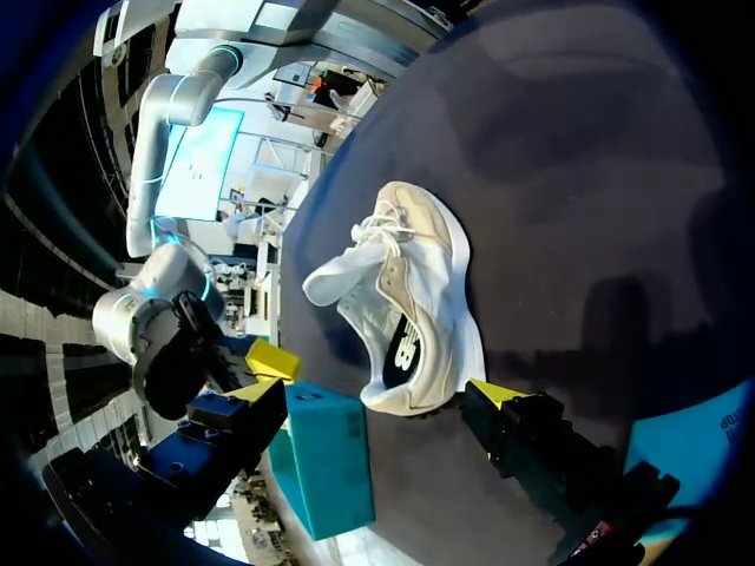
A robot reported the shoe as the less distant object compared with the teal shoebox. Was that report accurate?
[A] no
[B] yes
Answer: B
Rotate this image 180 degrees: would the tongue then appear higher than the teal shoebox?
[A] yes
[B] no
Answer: B
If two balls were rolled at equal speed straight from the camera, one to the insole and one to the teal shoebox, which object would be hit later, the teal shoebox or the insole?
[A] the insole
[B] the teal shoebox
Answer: B
